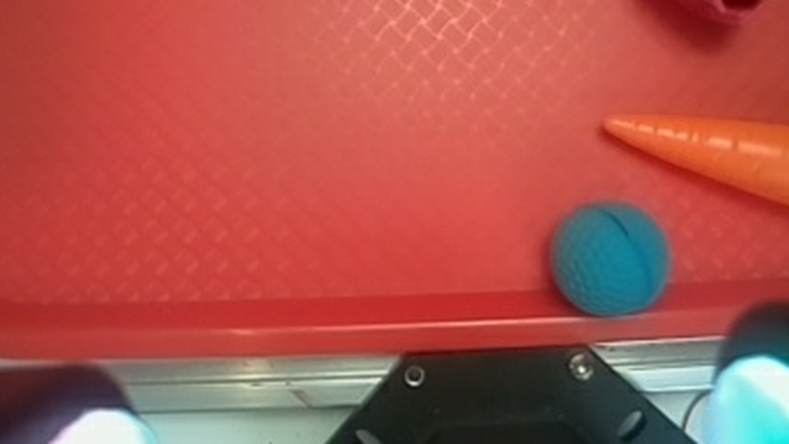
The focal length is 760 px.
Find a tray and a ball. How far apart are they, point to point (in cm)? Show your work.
Tray: at (251, 24), depth ≈ 28.3 cm
Ball: at (610, 261), depth ≈ 24.7 cm
Offset in the image plane ≈ 15.1 cm
Depth offset = 28.3 - 24.7 = 3.6 cm
Distance = √(offset in the image plane² + depth offset²) = √(15.1² + 3.6²) = 15.5 cm
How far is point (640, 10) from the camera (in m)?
0.288
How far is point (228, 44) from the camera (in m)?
0.282
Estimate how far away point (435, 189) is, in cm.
28.1
